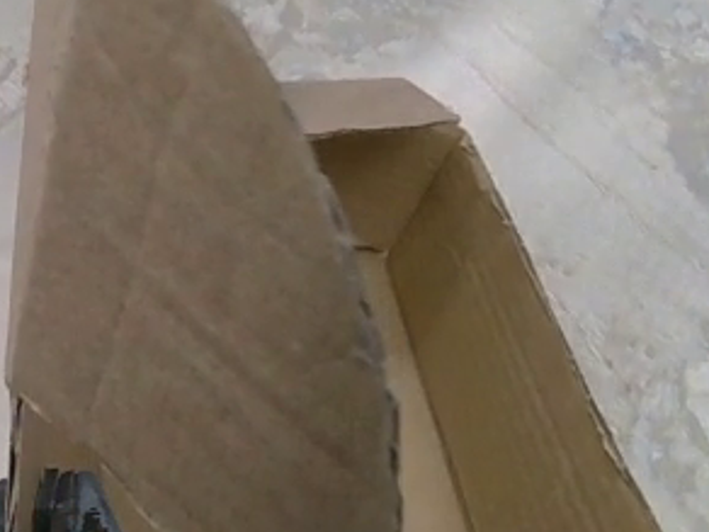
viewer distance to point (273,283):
0.080 metres
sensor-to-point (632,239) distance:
0.353 metres
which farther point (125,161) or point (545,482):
Point (545,482)
